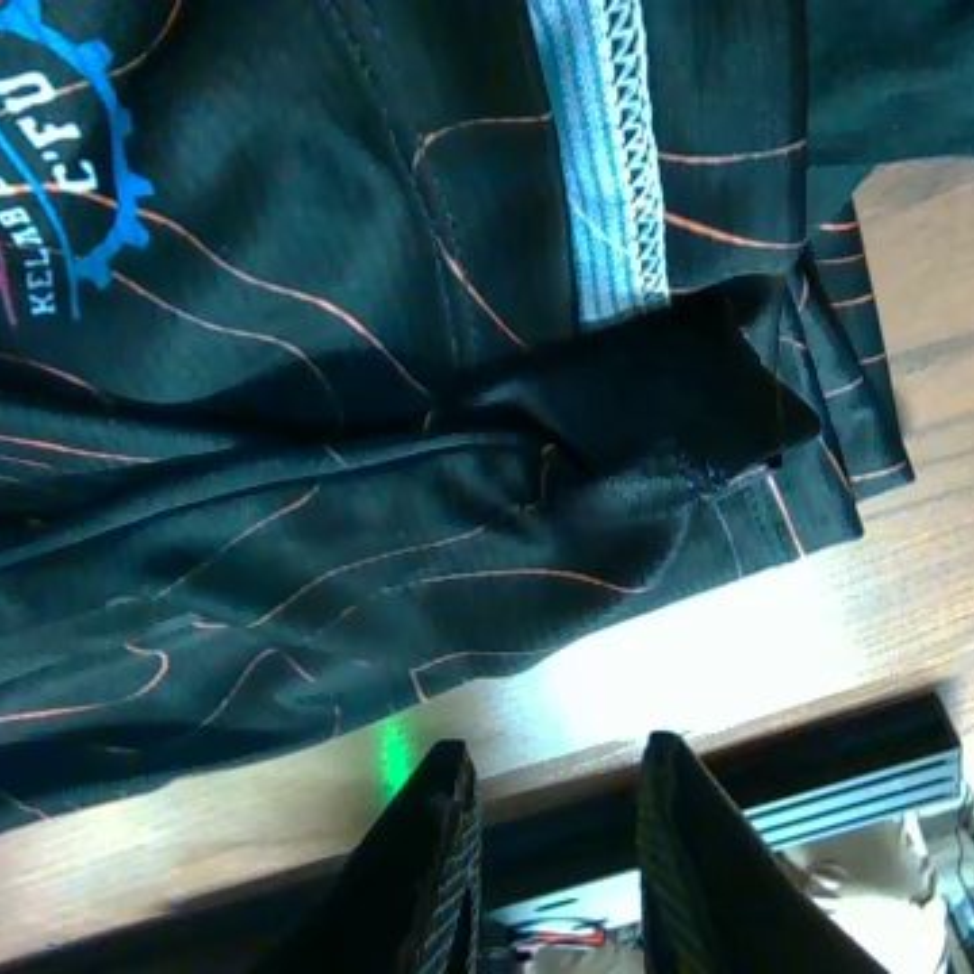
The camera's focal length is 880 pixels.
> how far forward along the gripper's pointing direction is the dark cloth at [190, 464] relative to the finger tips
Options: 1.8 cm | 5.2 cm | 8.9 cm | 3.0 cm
5.2 cm
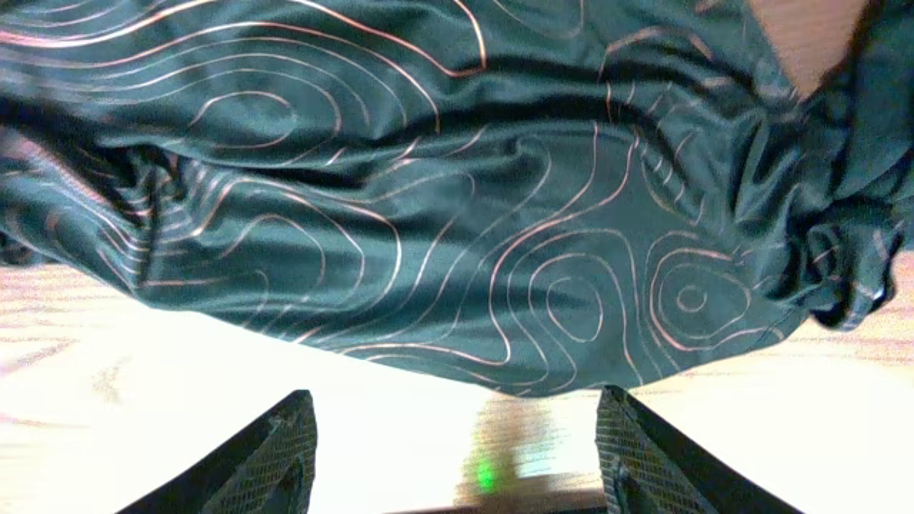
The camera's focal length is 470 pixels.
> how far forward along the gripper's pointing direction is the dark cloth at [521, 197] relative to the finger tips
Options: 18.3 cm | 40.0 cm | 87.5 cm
18.3 cm
